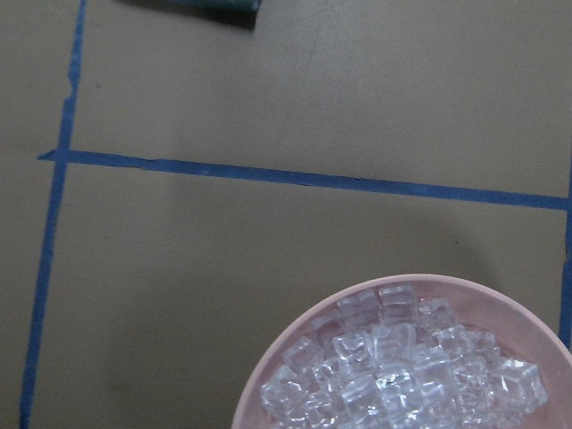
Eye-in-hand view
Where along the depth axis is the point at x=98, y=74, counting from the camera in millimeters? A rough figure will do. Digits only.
313
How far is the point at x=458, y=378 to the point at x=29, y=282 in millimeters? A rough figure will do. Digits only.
305
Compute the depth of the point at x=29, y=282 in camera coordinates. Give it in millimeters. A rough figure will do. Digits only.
306
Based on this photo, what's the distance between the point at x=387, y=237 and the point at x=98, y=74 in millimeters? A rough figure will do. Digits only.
251
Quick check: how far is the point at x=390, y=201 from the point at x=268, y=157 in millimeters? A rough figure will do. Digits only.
98
